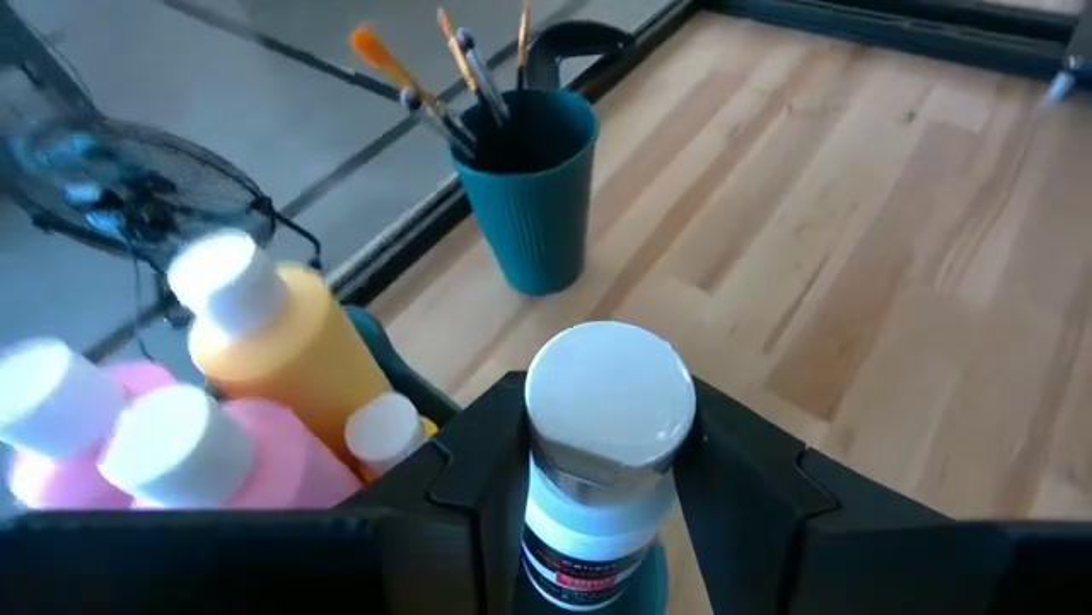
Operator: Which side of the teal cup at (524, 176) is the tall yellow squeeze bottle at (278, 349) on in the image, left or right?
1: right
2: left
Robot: 2
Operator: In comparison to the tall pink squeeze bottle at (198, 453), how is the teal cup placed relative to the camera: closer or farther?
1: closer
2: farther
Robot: 2
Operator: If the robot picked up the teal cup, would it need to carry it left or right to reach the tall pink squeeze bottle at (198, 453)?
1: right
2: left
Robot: 2
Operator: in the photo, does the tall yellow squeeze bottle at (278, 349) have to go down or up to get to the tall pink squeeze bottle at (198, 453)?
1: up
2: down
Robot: 2
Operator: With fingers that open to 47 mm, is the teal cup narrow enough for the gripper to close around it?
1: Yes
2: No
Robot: 2
